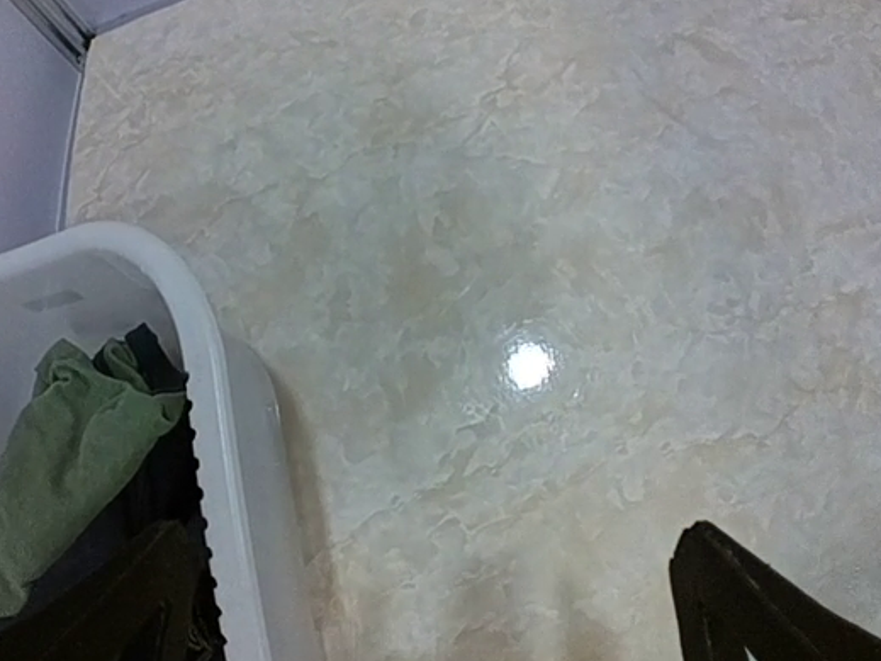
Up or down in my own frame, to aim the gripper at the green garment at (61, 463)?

The gripper should go down.

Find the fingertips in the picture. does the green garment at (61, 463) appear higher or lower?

The green garment at (61, 463) is higher in the picture.

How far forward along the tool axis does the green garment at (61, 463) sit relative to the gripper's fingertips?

Roughly 4.0 in.

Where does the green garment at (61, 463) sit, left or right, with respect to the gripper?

Should be left.

